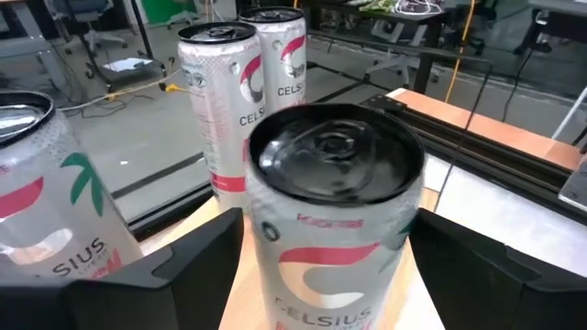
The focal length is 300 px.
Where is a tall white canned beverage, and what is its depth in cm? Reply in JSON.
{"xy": [218, 49], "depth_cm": 18.7}
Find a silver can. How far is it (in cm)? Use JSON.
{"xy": [278, 22], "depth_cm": 23.2}
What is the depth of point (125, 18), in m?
3.623
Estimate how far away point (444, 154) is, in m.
0.411
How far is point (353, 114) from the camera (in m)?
0.105
